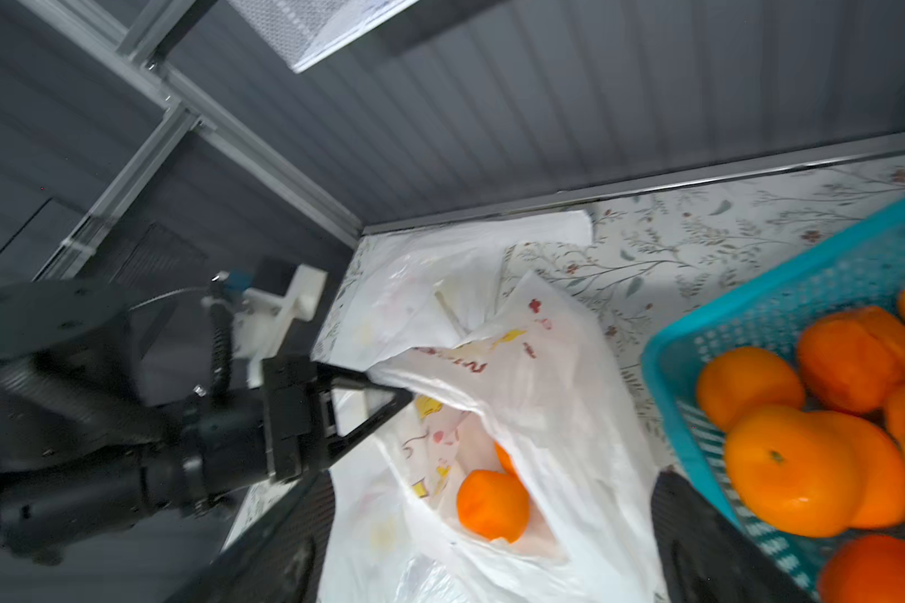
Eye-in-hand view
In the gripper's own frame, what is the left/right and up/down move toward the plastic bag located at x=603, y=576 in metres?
right: 0.064 metres and down: 0.163 metres
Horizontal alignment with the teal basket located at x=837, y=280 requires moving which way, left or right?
right
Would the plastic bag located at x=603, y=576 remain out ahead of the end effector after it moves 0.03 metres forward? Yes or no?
yes
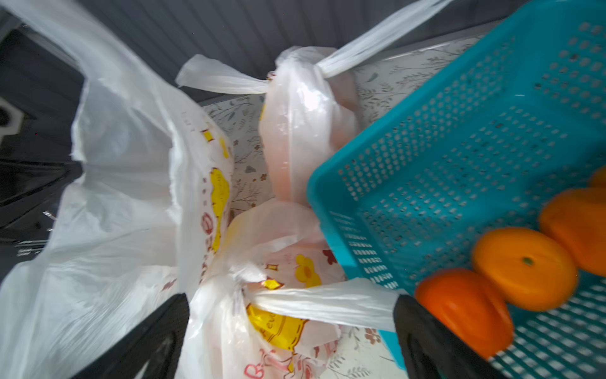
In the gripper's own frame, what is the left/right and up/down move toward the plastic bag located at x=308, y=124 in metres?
right: 0.016 metres and up: 0.031 metres
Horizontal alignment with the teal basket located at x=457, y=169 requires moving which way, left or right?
right
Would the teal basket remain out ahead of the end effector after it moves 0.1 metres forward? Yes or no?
yes
